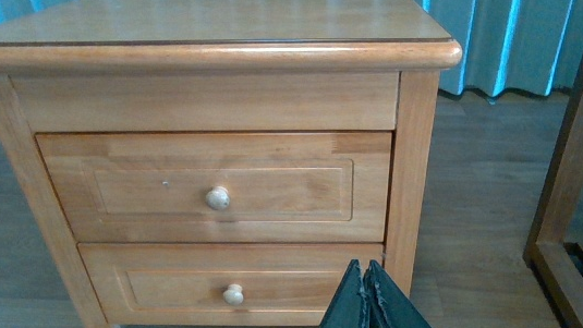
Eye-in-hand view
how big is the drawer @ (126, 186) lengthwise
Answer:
It comes to about 36.8 cm.
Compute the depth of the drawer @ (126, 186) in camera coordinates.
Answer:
About 47.7 cm.
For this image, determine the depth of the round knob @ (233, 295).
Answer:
Somewhere near 53.9 cm.
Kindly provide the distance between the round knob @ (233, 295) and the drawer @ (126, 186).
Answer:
Roughly 18.4 cm in a straight line.
